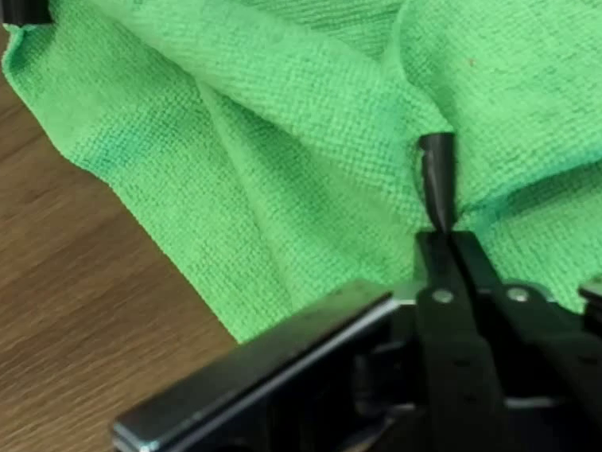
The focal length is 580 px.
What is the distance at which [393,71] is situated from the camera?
18.1 centimetres

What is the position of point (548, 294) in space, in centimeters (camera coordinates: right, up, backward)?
(5.4, -1.5, -12.4)

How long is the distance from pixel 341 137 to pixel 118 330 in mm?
112

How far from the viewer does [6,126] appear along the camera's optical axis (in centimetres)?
24.4

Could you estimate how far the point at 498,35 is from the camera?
174mm

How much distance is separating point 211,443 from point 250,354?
0.020 meters

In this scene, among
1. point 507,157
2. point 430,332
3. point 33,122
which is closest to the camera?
point 430,332

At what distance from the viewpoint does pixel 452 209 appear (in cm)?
16.3

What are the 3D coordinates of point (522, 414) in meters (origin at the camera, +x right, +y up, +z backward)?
(0.035, -0.030, -0.090)

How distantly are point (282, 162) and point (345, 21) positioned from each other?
0.055m

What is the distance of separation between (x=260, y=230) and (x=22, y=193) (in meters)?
0.103

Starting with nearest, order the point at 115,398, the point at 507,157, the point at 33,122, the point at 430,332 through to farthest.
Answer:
the point at 430,332, the point at 507,157, the point at 115,398, the point at 33,122

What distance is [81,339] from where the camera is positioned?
22.2 centimetres

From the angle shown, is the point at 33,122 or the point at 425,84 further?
the point at 33,122

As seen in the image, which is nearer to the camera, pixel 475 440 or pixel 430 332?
pixel 475 440

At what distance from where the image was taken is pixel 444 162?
0.536 feet

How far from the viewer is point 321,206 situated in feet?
0.625

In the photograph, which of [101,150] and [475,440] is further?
[101,150]

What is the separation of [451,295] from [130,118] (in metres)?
0.146

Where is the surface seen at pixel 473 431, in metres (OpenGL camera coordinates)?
(0.023, -0.028, -0.077)

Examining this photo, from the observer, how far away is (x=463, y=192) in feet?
0.537

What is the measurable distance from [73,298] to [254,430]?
15.3 cm

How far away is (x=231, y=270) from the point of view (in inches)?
7.96
